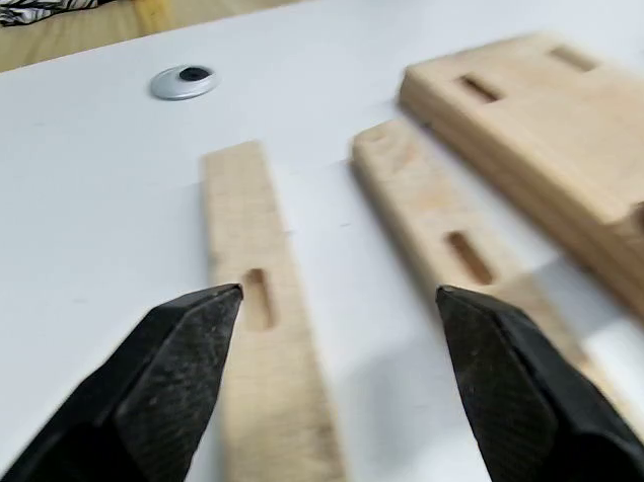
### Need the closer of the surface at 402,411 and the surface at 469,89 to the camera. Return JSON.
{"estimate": "surface at 402,411"}

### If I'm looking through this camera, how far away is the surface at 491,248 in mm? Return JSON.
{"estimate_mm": 143}

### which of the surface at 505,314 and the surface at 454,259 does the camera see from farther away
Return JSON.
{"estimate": "surface at 454,259"}

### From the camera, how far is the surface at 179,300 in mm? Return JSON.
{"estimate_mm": 77}

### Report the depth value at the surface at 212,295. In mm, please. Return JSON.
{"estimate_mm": 81}

